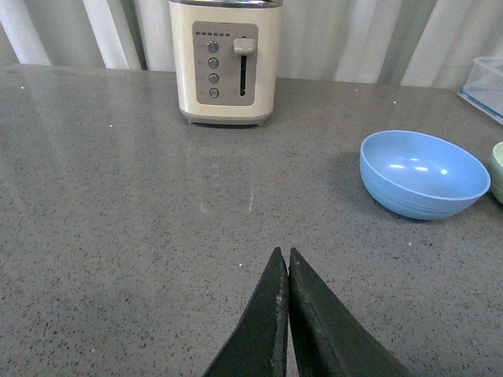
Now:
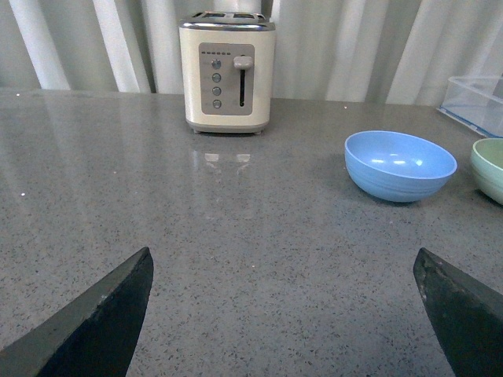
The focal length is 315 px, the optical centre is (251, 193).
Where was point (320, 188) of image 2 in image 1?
[329, 197]
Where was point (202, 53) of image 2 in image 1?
[196, 33]
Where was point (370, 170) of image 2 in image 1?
[389, 185]
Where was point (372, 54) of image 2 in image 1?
[389, 29]
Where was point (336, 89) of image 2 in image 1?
[347, 67]
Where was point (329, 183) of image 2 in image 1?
[340, 191]
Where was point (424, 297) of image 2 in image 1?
on the gripper
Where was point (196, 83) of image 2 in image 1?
[189, 69]
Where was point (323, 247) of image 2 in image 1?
[334, 279]
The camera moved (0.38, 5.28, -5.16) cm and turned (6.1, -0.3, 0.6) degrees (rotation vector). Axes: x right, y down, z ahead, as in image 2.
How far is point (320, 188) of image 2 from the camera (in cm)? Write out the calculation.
In image 1: (329, 197)
Lens distortion: small
Without the rotation = (329, 197) rotated by (-6.1, 0.3, -0.6) degrees = (332, 230)
Parallax in y = 230 − 188 = 42 px
Pixels from centre = 230 − 193 = 37 px
Depth = (focal length × move down − pixels from centre × move ahead) ÷ parallax = (315 × 5.28 − 37 × (-5.16)) ÷ 42 = (1663.2 − (-190.92)) ÷ 42 = 1854.12 ÷ 42 = 44.1 cm
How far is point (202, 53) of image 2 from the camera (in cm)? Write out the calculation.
In image 1: (196, 33)
Lens distortion: small
Without the rotation = (196, 33) rotated by (-6.1, 0.3, -0.6) degrees = (199, 74)
Parallax in y = 74 − 53 = 21 px
Pixels from centre = 74 − 193 = -119 px
Depth = (focal length × move down − pixels from centre × move ahead) ÷ parallax = (315 × 5.28 − (-119) × (-5.16)) ÷ 21 = (1663.2 − 614.04) ÷ 21 = 1049.16 ÷ 21 = 50.0 cm
